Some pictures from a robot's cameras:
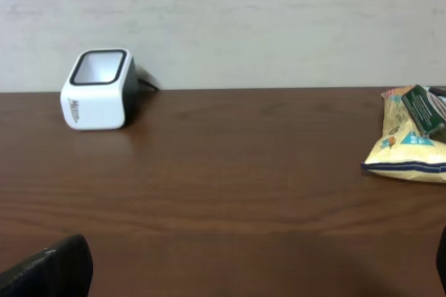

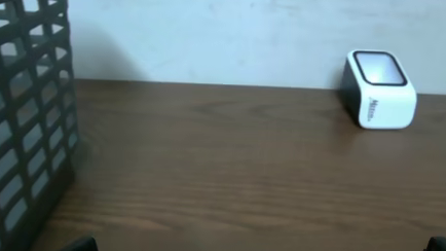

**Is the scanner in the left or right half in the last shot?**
right

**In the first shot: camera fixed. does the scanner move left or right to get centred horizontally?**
right

